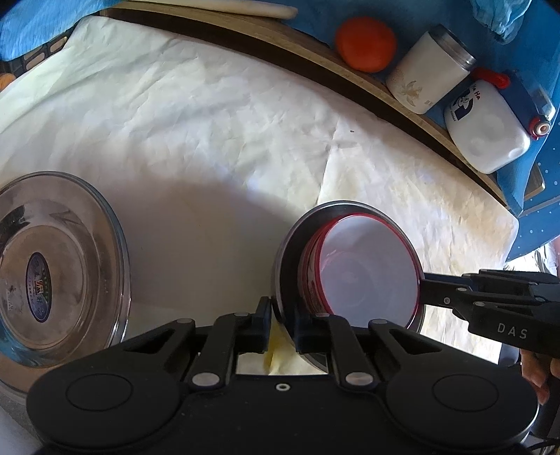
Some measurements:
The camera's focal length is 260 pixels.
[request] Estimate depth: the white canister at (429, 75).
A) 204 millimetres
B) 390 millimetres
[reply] A
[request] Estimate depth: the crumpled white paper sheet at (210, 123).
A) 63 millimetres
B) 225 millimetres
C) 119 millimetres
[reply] B
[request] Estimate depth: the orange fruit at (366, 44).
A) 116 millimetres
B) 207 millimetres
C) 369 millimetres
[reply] B
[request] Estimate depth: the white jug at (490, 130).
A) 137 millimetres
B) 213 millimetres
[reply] B
